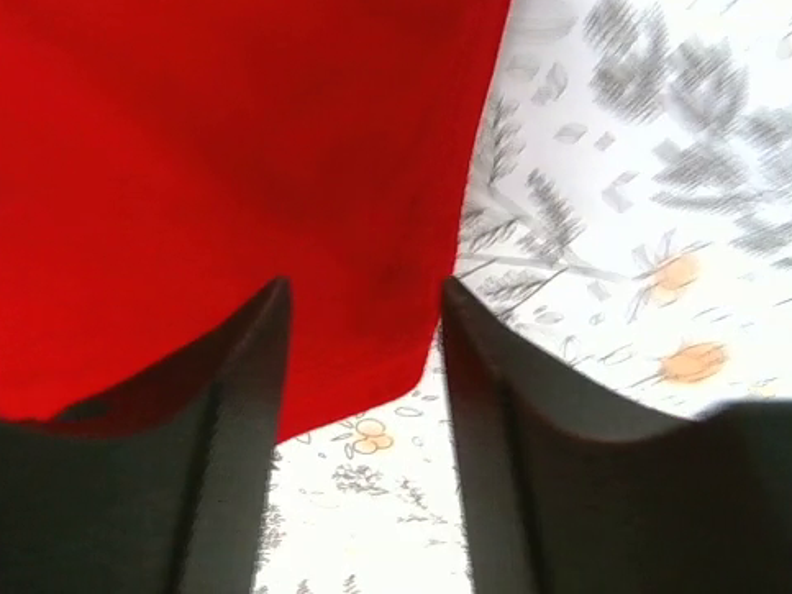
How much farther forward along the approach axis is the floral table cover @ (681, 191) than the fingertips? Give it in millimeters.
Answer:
29
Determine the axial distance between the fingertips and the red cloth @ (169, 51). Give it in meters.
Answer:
0.036
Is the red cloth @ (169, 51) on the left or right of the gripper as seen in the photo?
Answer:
left
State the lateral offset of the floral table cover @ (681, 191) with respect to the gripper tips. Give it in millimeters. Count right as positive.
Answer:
82
